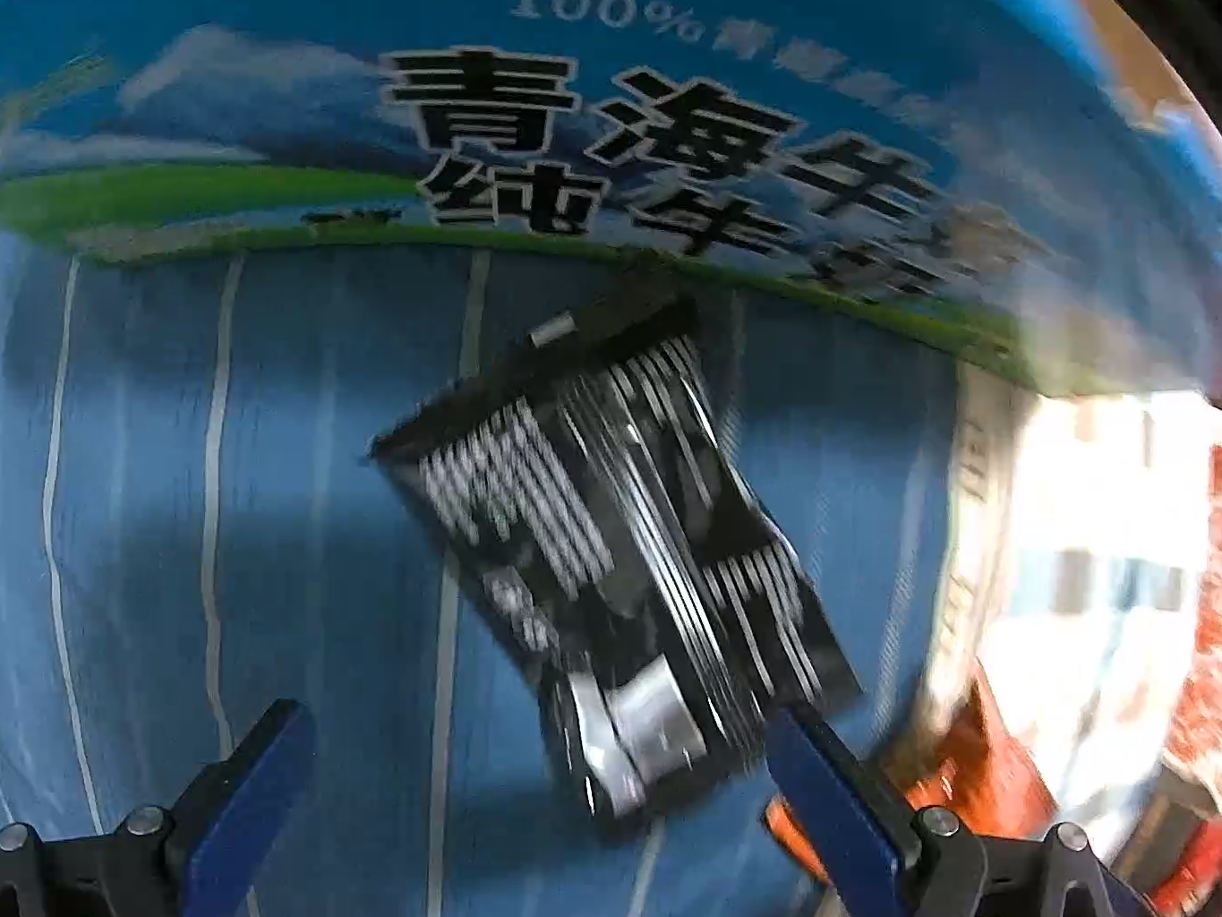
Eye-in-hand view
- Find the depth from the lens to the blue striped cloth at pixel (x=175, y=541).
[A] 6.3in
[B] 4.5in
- [B] 4.5in
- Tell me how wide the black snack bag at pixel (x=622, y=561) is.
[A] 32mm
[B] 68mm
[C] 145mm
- [B] 68mm
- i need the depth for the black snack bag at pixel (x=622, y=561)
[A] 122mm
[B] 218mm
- [A] 122mm
